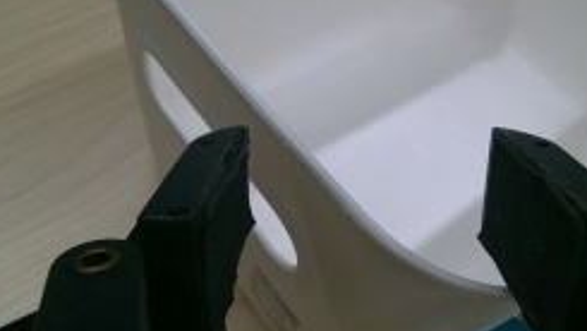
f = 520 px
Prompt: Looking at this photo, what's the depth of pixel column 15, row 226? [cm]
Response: 24.5

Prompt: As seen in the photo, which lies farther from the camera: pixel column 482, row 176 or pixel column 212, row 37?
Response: pixel column 482, row 176

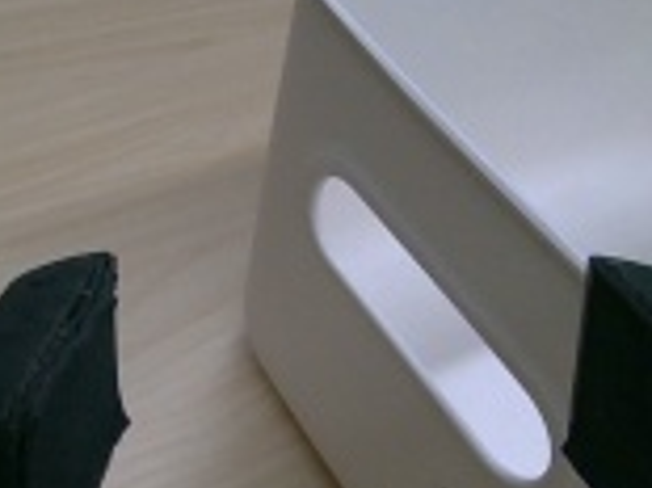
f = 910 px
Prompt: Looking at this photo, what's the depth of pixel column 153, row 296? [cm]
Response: 31.8

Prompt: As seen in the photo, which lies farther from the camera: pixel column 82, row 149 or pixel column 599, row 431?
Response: pixel column 82, row 149

